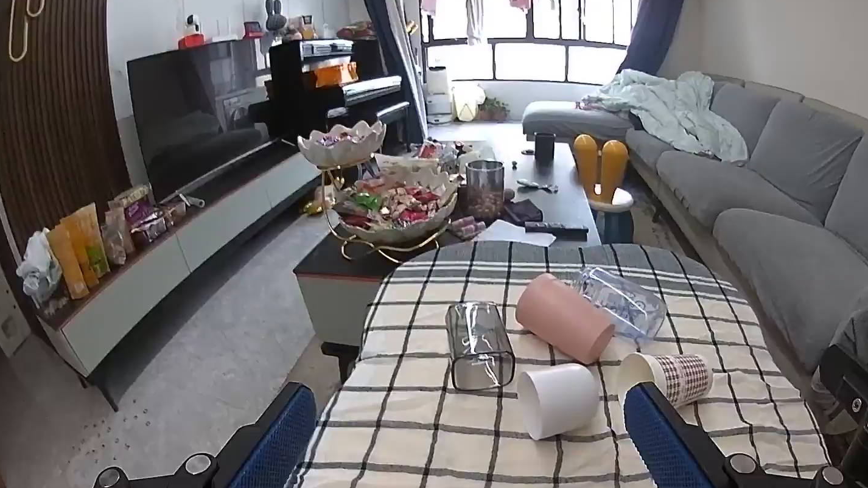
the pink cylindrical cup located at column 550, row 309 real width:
0.068 meters
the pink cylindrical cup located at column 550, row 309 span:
0.117 meters
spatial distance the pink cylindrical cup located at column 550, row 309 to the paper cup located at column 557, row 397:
0.132 meters
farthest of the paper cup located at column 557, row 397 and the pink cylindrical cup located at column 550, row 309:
the pink cylindrical cup
